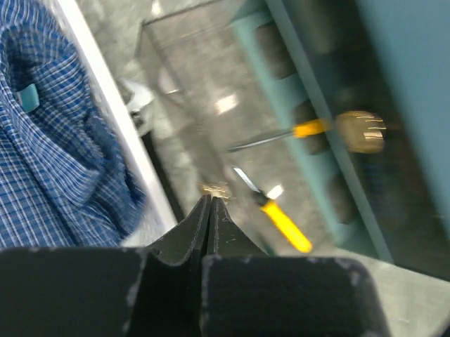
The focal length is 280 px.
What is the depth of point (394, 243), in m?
0.291
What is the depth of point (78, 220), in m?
0.223
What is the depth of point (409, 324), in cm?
44.1
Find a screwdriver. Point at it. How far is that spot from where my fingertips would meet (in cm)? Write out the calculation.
Where the fingertips would meet: pixel (213, 203), depth ≈ 14.9 cm
Screwdriver: pixel (282, 221), depth ≈ 32.1 cm
Ahead = object depth − fingertip depth = 32.1 − 14.9 = 17.2 cm
Right of the fingertips ≈ 7.4 cm
Down from the fingertips ≈ 4.2 cm
Total distance = √(ahead² + right² + down²) = √(17.2² + 7.4² + 4.2²) = 19.2 cm
